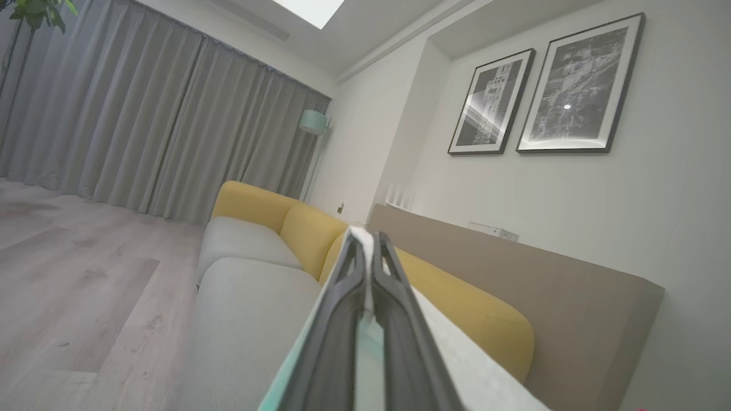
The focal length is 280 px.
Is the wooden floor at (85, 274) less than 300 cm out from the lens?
Yes

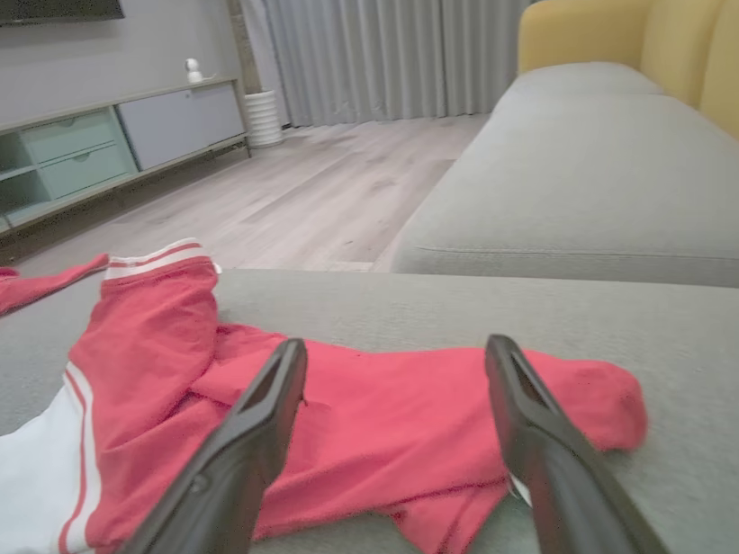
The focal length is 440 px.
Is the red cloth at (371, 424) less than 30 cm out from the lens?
Yes

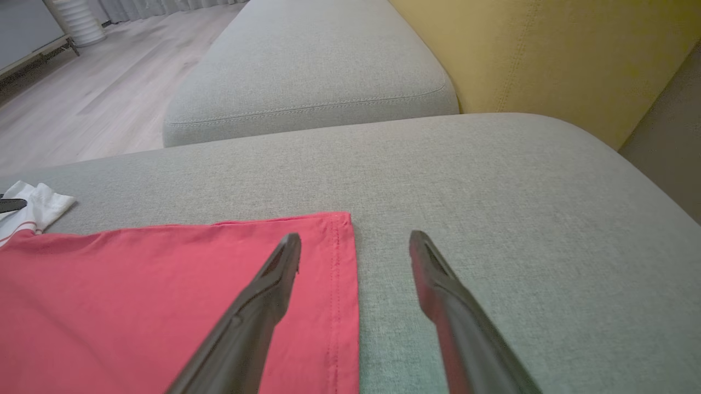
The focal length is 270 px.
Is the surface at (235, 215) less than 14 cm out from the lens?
No

